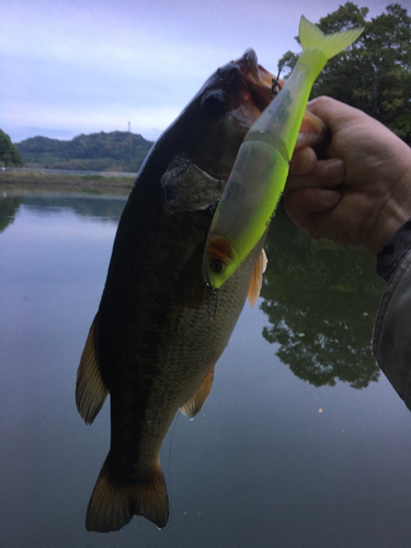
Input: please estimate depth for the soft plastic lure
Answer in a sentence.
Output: The camera is separated from the soft plastic lure by 12.7 inches.
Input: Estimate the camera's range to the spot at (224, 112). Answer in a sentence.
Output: Measured from the camera, the spot at (224, 112) is 18.2 inches away.
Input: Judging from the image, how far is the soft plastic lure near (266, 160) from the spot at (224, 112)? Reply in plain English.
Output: Straight-line distance, the soft plastic lure near (266, 160) to the spot at (224, 112): 6.4 inches.
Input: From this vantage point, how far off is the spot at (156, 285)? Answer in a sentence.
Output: In camera coordinates, the spot at (156, 285) has a depth of 18.8 inches.
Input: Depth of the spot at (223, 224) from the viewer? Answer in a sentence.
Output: The depth of the spot at (223, 224) is 12.6 inches.
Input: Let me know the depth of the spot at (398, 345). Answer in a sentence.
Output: In this image, the depth of the spot at (398, 345) is roughly 16.4 inches.
